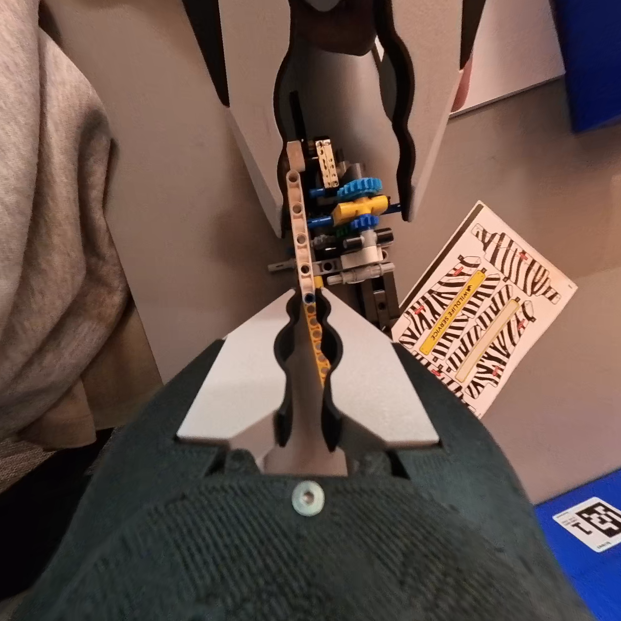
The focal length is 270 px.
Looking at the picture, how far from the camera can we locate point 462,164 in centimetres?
19.3

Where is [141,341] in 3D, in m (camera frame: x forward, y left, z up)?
(0.214, 0.135, -0.025)

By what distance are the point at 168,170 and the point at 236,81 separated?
0.302 ft

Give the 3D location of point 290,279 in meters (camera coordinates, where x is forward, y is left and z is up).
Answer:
(0.188, 0.014, 0.022)

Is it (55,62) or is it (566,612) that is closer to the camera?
(566,612)

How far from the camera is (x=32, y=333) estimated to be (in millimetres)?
138

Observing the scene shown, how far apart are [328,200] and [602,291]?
232mm

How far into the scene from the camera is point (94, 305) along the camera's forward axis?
18.9cm

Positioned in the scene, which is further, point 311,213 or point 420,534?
point 311,213

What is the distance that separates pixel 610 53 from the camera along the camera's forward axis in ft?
0.548

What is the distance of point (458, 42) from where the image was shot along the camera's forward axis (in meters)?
0.103

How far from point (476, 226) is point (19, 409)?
33.7 cm

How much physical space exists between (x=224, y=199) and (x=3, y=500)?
236 mm

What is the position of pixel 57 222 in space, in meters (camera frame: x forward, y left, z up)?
(0.139, 0.132, 0.046)

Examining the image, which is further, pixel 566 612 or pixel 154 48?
pixel 154 48

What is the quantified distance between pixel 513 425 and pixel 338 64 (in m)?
0.294

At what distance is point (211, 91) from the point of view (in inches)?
6.79

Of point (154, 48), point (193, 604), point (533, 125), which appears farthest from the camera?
point (533, 125)

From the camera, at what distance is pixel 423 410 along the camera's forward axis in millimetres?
70

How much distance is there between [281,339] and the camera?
9.8 centimetres

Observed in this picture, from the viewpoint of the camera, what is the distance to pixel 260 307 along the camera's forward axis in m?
0.187

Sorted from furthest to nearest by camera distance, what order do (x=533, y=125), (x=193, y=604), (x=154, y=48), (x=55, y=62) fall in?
(x=533, y=125)
(x=154, y=48)
(x=55, y=62)
(x=193, y=604)

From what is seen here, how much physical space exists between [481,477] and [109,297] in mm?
232
